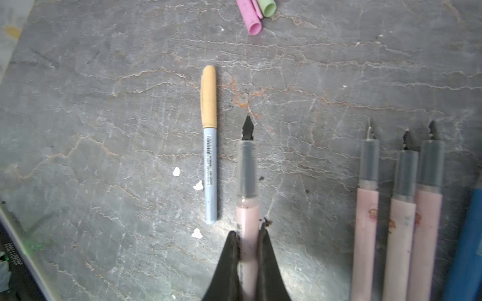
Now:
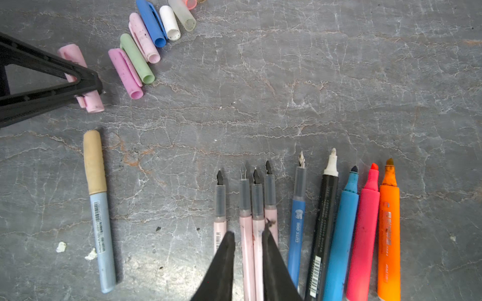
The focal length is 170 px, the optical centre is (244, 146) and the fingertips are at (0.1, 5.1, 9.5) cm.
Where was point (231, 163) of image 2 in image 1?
[364, 118]
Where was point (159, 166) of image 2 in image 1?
[269, 111]
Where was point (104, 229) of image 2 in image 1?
[213, 163]
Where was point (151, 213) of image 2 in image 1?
[255, 160]
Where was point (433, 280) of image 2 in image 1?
out of view
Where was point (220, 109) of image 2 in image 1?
[357, 46]
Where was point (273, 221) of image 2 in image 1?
[434, 212]
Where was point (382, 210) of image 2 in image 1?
out of view
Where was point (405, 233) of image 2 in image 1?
out of view
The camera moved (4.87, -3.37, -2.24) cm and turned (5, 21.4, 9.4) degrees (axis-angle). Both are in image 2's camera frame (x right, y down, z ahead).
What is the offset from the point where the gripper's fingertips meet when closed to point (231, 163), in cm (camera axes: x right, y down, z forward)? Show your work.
Match in image 1: (364, 118)
Lens distortion: small
Corrected for the turn = (364, 118) rotated by (-5, -21.4, -9.4) degrees = (281, 125)
Shift in x = 281 - 231 = 50 px
Pixels from centre = 281 - 244 = 37 px
Depth = (focal length * move right - pixels from centre * move ahead) / shift = (170 * 4.87 - 37 * (-2.24)) / 50 = (827.9 - (-82.88)) / 50 = 910.78 / 50 = 18.2 cm
Right of the camera ~ -1.5 cm
Down from the camera ~ 1.7 cm
From the fingertips = (right, down, depth) - fingertips = (-1.5, 1.7, 18.2) - (0.1, 5.1, 9.5) = (-1.6, -3.4, 8.7) cm
Between the fingers? no
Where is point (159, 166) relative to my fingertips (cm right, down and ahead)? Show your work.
Match in image 1: (269, 111)
Lens distortion: small
Corrected for the turn = (269, 111) rotated by (-5, -21.4, -9.4) degrees = (200, 127)
Shift in x = 200 - 159 = 41 px
Pixels from centre = 200 - 244 = -44 px
Depth = (focal length * move right - pixels from centre * move ahead) / shift = (170 * 4.87 - (-44) * (-2.24)) / 41 = (827.9 - 98.56) / 41 = 729.34 / 41 = 17.8 cm
Right of the camera = (x - centre x) * depth / focal length = (159 - 244) * 17.8 / 170 = -8.9 cm
Down from the camera = (y - centre y) * depth / focal length = (166 - 146) * 17.8 / 170 = 2.1 cm
From the fingertips = (right, down, depth) - fingertips = (-8.9, 2.1, 17.8) - (0.1, 5.1, 9.5) = (-9.0, -3.0, 8.3) cm
Between the fingers? no
